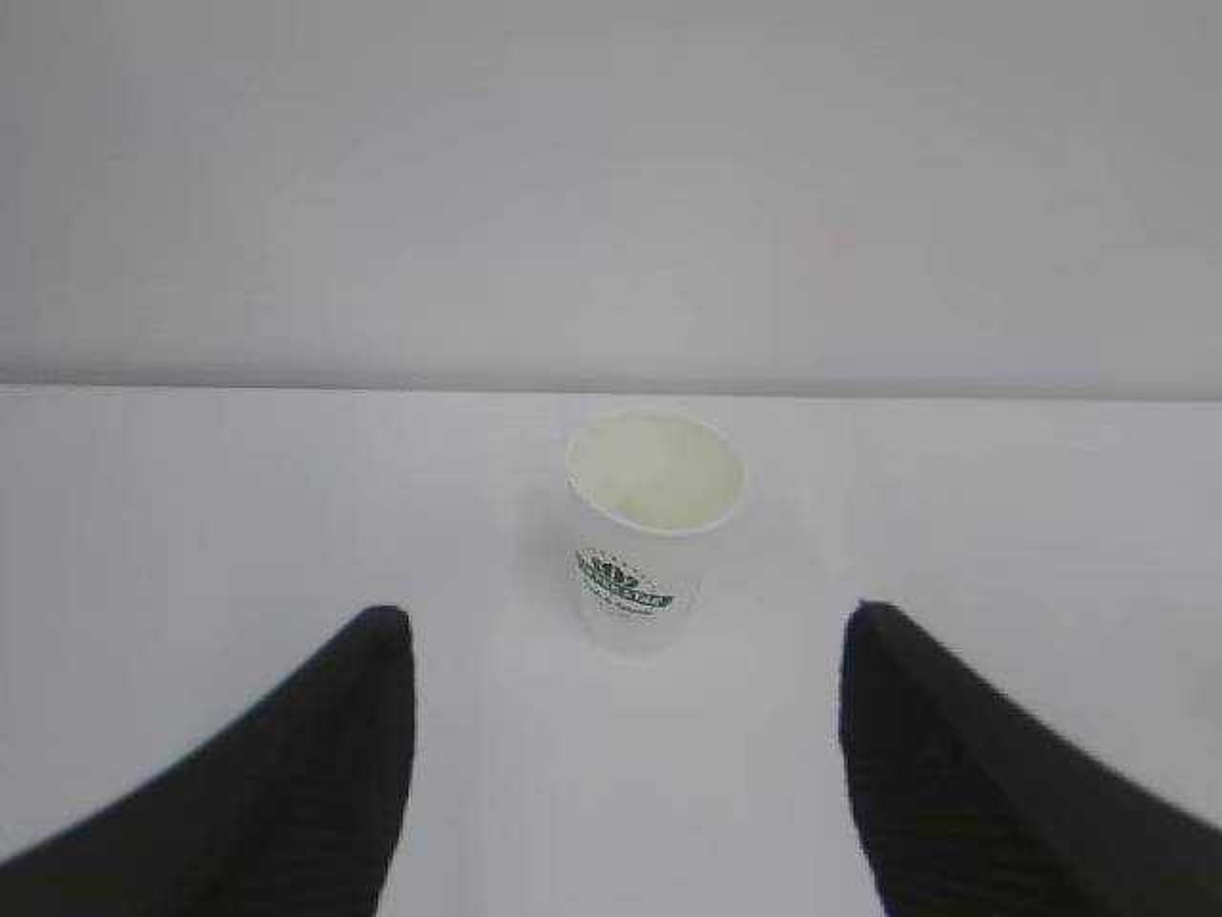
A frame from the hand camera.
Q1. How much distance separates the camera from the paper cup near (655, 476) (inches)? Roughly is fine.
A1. The depth is 20in.

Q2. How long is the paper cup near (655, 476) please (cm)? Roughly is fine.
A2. My estimate is 13cm.

